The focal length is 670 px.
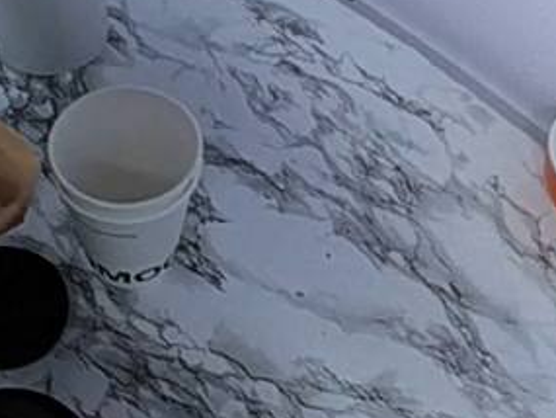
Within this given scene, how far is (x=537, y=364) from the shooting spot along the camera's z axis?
480 millimetres

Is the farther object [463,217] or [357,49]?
[357,49]

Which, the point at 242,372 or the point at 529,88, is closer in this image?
the point at 242,372

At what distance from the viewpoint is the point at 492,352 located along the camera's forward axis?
48.0cm

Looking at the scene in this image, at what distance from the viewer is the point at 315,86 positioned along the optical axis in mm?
598

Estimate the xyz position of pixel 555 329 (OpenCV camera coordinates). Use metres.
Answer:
(0.221, 0.093, 0.499)

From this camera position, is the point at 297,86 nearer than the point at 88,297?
No

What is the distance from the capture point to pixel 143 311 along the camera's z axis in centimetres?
45.3

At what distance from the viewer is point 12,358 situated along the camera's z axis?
41.4 centimetres

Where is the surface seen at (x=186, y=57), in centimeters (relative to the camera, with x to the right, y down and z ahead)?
(-8.1, -13.7, 59.6)

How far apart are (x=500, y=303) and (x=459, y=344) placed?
0.173 ft

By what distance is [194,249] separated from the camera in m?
0.49

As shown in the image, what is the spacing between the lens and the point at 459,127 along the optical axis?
60.0 centimetres

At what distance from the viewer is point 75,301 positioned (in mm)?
449

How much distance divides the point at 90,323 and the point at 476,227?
12.33 inches

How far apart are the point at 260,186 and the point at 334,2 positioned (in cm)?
25.1

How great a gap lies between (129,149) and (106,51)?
8.77 inches

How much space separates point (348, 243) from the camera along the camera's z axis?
512 mm

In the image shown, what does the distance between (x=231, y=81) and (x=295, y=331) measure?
238 millimetres

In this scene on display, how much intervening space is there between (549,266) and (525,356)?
0.283 feet

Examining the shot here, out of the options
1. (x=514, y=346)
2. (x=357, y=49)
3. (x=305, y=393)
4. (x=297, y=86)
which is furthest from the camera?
(x=357, y=49)

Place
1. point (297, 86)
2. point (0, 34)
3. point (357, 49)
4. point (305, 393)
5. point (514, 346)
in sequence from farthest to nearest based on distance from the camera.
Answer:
1. point (357, 49)
2. point (297, 86)
3. point (0, 34)
4. point (514, 346)
5. point (305, 393)

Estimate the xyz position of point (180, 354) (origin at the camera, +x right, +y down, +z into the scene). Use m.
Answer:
(-0.064, 0.098, 0.442)
